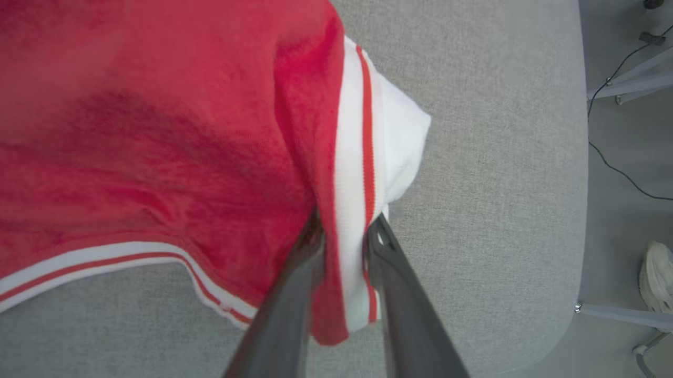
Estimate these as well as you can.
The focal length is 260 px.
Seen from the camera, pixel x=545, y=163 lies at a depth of 0.209 m.
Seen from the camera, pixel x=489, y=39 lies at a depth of 0.197 m.
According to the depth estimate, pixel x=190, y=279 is 0.135 m from the camera.
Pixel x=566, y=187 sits 0.216 m from the camera.
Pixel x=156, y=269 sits 0.131 m from the camera.
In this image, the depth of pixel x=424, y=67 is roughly 0.175 m.
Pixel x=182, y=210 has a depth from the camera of 0.128 m.
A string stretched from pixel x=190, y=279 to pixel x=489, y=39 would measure 0.264 m.
